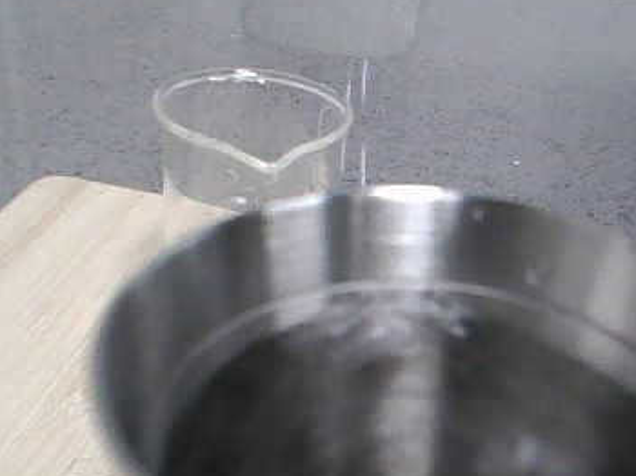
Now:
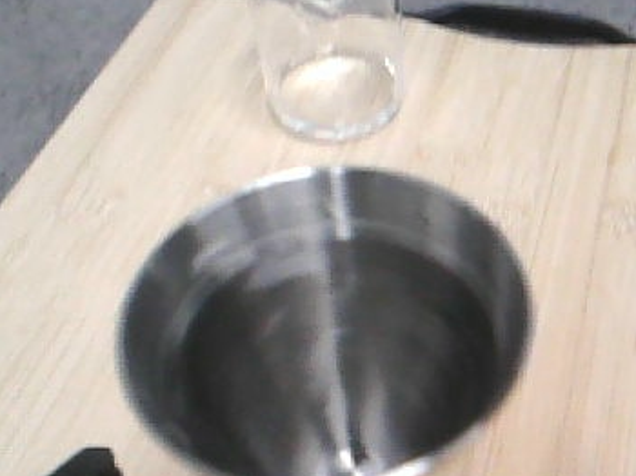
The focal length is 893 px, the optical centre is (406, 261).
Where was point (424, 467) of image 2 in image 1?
moved
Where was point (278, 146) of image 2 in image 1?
hidden
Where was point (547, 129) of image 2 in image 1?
hidden
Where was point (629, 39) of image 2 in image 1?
hidden
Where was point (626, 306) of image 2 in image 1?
out of view
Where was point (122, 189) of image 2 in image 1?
out of view
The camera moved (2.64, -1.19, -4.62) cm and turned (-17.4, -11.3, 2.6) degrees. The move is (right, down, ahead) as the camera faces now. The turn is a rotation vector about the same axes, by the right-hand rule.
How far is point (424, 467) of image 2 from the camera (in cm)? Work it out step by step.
In image 1: it moved, so can't triangulate
Estimated depth ≈ 9.6 cm
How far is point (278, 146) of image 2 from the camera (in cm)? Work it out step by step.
In image 1: hidden, so can't triangulate
Estimated depth ≈ 28.7 cm
